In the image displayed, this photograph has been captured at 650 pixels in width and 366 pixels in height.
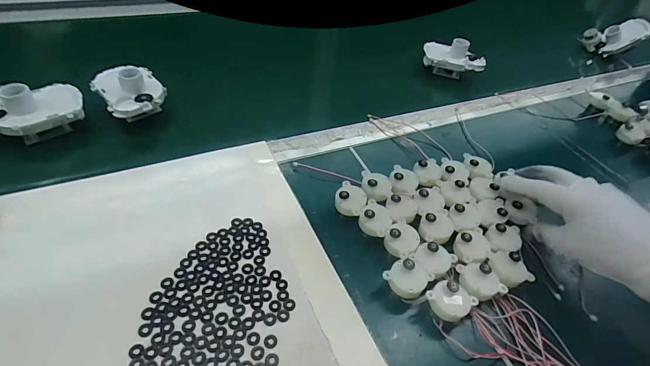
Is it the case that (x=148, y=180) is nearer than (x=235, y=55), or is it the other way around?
(x=148, y=180)

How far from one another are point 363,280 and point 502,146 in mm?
299

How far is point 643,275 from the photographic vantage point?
27.4 cm

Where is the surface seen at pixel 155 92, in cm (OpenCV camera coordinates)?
(-21.1, -11.3, 44.7)

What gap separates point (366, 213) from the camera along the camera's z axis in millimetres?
349

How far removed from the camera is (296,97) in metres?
1.016

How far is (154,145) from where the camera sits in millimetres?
487

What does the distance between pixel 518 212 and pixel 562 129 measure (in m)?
0.247

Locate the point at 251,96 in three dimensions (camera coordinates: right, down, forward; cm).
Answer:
(-20.2, -23.8, 98.0)

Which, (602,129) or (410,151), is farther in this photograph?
(602,129)

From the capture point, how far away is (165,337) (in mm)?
279

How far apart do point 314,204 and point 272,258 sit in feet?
0.262

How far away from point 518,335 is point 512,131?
12.37 inches

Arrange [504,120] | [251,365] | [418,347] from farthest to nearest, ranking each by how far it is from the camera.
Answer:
[504,120], [418,347], [251,365]

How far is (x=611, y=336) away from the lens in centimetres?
33.8

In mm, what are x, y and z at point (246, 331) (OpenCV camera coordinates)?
(-63, 119, 289)

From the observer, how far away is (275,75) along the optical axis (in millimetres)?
988

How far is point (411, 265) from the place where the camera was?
1.031ft

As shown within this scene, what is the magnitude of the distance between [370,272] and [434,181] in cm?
12.9

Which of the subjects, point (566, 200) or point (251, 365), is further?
point (566, 200)

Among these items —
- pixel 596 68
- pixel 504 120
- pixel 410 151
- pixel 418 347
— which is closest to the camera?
pixel 418 347

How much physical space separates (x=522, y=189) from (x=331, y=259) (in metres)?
0.203

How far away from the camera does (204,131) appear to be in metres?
0.933
